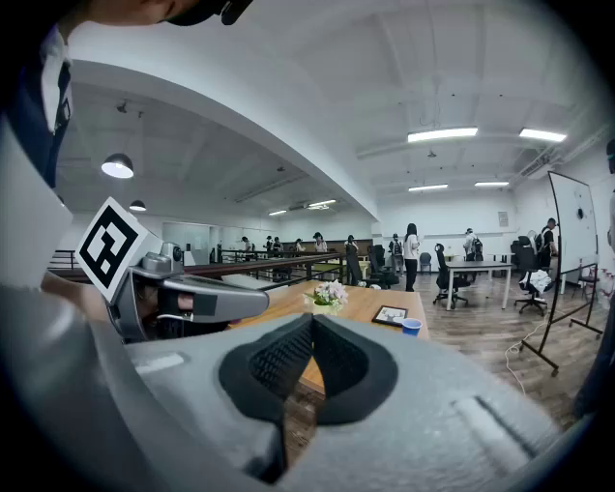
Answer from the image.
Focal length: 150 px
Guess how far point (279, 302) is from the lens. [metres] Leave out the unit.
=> 0.90
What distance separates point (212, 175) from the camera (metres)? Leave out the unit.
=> 3.93
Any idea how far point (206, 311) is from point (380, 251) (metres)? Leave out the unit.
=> 5.95
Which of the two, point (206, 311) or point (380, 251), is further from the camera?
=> point (380, 251)
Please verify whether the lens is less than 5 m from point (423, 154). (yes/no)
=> Yes
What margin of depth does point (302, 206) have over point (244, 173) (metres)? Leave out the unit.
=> 2.04
